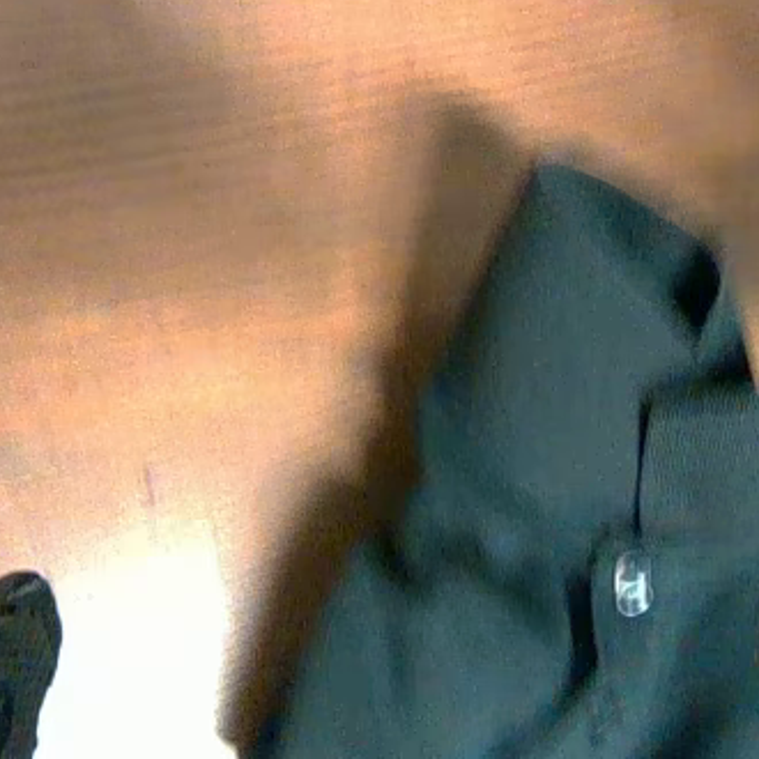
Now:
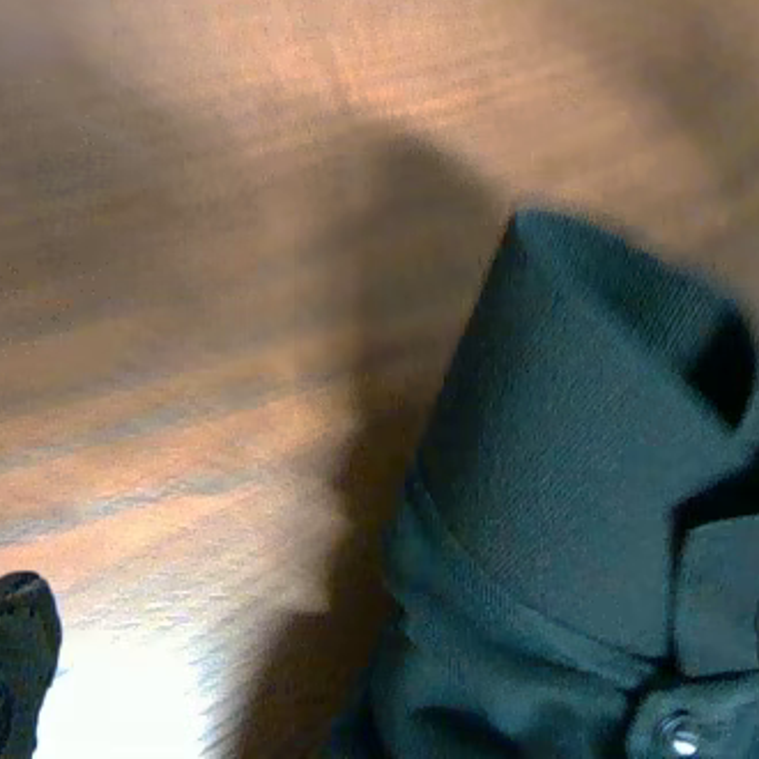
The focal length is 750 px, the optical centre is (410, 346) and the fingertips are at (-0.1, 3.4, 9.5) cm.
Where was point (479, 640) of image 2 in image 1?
[480, 487]
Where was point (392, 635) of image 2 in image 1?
[412, 483]
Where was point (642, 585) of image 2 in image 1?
[614, 454]
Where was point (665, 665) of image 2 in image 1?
[628, 521]
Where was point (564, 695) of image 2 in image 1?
[544, 535]
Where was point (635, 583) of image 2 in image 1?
[608, 452]
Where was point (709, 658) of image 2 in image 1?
[656, 513]
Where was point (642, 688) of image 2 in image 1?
[605, 537]
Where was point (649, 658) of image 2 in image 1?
[615, 514]
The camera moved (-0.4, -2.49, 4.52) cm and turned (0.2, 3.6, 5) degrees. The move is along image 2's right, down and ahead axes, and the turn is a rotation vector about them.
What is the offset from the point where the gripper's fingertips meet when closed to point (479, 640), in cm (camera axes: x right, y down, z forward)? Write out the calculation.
Same point in image 1: (480, 487)
Lens distortion: small
With the camera's turn undone = (480, 487) rotated by (-0.2, -3.6, -5) degrees = (445, 485)
Shift in y = 485 - 640 = -155 px
Pixels from centre = 485 - 346 = 139 px
Depth = (focal length * move down - pixels from centre * move ahead) / shift = (750 * (-2.49) - 139 * 4.52) / (-155) = (-1867.5 - 628.28) / (-155) = -2495.78 / (-155) = 16.1 cm
Right of the camera = (x - centre x) * depth / focal length = (479 - 410) * 16.1 / 750 = 1.5 cm
Down from the camera = (y - centre y) * depth / focal length = (640 - 346) * 16.1 / 750 = 6.3 cm
From the fingertips = (right, down, depth) - fingertips = (1.5, 6.3, 16.1) - (-0.1, 3.4, 9.5) = (1.6, 2.9, 6.6) cm
Between the fingers? no
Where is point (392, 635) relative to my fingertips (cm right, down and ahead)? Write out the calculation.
Same point in image 1: (412, 483)
Lens distortion: small
With the camera's turn undone = (412, 483) rotated by (-0.2, -3.6, -5) degrees = (377, 487)
Shift in y = 487 - 635 = -148 px
Pixels from centre = 487 - 346 = 141 px
Depth = (focal length * move down - pixels from centre * move ahead) / shift = (750 * (-2.49) - 141 * 4.52) / (-148) = (-1867.5 - 637.32) / (-148) = -2504.82 / (-148) = 16.9 cm
Right of the camera = (x - centre x) * depth / focal length = (392 - 410) * 16.9 / 750 = -0.4 cm
Down from the camera = (y - centre y) * depth / focal length = (635 - 346) * 16.9 / 750 = 6.5 cm
From the fingertips = (right, down, depth) - fingertips = (-0.4, 6.5, 16.9) - (-0.1, 3.4, 9.5) = (-0.3, 3.1, 7.4) cm
Between the fingers? no
